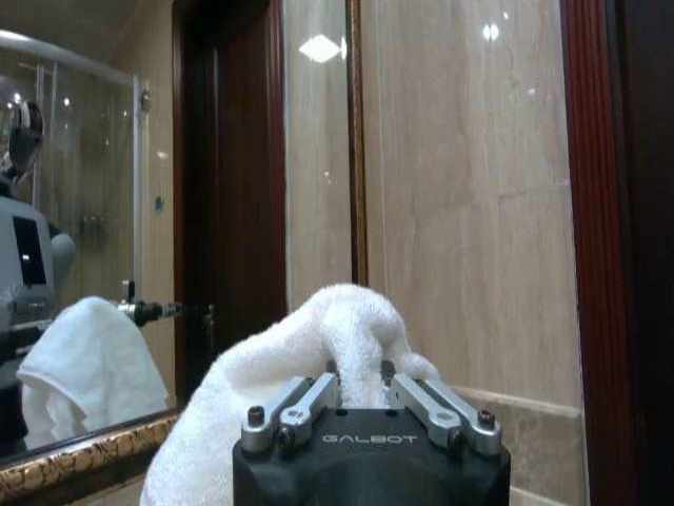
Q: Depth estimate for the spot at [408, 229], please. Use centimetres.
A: 78.1 cm
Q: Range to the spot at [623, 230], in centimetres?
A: 51.3 cm
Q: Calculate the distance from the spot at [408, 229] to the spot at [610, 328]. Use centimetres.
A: 39.1 cm
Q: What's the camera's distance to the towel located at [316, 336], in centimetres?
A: 20.2 cm
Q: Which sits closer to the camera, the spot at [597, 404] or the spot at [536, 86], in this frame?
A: the spot at [597, 404]
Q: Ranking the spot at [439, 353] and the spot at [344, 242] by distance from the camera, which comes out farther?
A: the spot at [344, 242]
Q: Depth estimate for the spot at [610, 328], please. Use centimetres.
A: 51.3 cm
